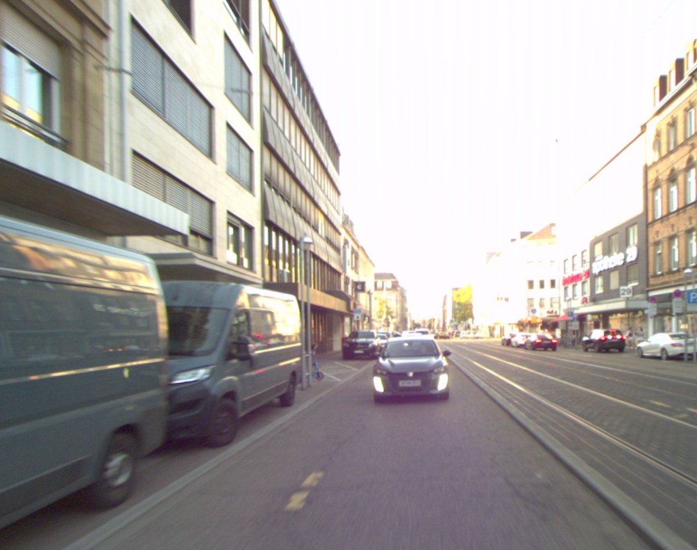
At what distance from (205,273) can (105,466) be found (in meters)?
9.28

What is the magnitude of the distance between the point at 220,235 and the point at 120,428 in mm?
14323

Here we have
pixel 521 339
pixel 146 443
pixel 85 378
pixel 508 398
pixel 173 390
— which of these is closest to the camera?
pixel 85 378

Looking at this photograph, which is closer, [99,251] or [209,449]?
[209,449]

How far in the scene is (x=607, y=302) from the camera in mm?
40154

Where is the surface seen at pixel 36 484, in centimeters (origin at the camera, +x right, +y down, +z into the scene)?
(-218, 151, 398)

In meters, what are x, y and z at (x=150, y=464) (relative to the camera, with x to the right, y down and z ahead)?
(-2.05, 2.04, 5.80)

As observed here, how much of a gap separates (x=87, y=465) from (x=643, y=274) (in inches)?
1584

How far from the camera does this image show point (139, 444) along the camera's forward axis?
17.7 feet

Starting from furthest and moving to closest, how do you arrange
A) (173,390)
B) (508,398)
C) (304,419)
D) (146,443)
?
(508,398)
(304,419)
(173,390)
(146,443)

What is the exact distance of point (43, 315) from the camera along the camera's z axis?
4.25 meters

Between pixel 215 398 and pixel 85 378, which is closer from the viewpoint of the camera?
pixel 85 378

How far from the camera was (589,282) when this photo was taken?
49718 millimetres

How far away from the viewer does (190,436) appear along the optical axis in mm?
6853

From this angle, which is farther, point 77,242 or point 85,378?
point 77,242

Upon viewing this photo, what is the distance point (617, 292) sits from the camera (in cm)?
4206

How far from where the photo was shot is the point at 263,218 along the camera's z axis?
24114 millimetres

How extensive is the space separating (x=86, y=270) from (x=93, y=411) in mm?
1193

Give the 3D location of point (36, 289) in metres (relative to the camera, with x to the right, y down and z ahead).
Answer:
(-2.20, 0.14, 4.20)

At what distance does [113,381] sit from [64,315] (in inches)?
33.8

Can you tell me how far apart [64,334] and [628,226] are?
1706 inches

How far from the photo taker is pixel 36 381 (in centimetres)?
403

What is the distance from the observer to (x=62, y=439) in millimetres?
4297
